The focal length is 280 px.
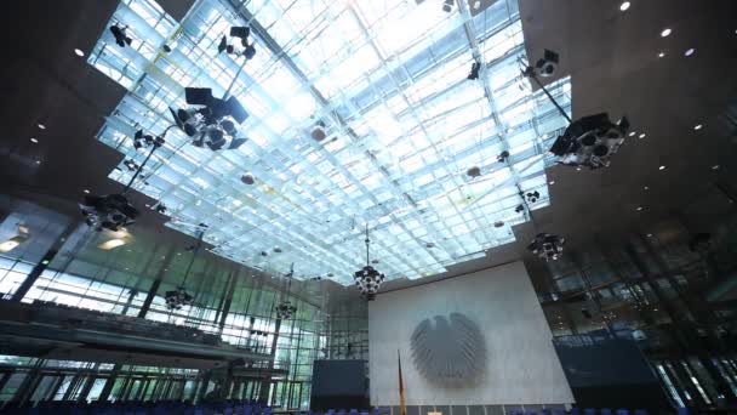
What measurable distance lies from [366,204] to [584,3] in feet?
30.3

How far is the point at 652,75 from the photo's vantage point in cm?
720

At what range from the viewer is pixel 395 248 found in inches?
648

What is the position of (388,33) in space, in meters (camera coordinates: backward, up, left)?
(-6.73, 4.17, -0.48)

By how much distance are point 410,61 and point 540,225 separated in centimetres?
1066

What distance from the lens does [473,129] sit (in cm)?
928

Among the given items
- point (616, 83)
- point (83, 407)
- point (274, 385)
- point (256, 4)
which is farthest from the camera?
point (274, 385)

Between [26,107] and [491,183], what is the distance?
50.6ft

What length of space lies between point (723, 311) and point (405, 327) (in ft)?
49.5

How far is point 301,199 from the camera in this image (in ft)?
39.8

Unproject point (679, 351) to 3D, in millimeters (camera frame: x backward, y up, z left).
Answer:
(-12469, -6378, -13805)

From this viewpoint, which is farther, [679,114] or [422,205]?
[422,205]

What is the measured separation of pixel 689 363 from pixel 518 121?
13.4m

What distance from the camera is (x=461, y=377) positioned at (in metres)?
16.6

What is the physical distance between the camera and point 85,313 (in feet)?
41.9

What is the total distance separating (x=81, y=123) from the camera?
8.35 metres

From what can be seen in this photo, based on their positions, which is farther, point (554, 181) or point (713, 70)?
point (554, 181)

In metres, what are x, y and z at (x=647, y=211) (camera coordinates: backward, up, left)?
(-12.71, -0.19, -12.65)

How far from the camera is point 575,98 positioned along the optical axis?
7859mm

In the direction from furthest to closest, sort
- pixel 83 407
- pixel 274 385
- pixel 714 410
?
pixel 274 385
pixel 83 407
pixel 714 410

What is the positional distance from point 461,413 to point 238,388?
47.7 feet

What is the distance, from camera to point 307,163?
10.1 m

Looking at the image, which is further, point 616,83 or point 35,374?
point 35,374
